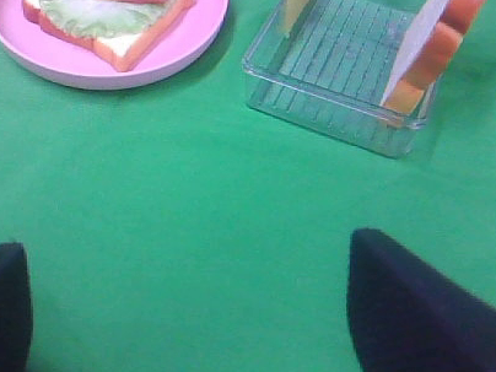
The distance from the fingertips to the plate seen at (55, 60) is 39.8 cm.
